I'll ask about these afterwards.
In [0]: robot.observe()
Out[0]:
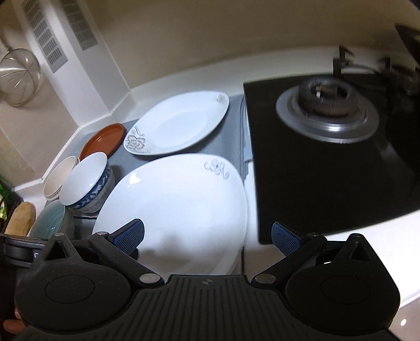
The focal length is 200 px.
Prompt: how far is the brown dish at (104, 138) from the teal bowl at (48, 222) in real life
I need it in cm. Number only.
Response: 27.7

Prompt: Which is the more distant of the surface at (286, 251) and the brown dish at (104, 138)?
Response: brown dish at (104, 138)

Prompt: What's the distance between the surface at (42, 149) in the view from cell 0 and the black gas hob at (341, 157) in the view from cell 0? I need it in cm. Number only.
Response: 64.8

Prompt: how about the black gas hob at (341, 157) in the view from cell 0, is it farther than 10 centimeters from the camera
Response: yes

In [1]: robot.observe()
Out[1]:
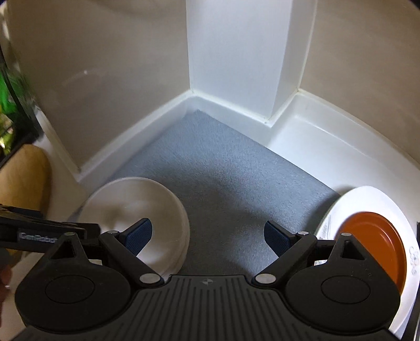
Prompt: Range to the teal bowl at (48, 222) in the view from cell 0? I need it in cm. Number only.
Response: 27.4

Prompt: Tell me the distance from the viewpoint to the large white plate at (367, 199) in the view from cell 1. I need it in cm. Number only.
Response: 20.5

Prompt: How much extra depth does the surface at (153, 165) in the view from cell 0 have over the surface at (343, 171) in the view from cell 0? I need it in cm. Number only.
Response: 7.8

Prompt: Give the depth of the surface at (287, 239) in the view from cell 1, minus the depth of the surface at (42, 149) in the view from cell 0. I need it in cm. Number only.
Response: -28.5

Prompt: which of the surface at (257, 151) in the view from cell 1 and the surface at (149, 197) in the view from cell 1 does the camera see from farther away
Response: surface at (257, 151) in the view from cell 1

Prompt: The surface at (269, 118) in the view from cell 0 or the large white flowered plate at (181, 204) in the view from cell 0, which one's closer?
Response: large white flowered plate at (181, 204) in the view from cell 0

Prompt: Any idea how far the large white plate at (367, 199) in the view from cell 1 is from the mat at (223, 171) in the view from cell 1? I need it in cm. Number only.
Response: 21.4

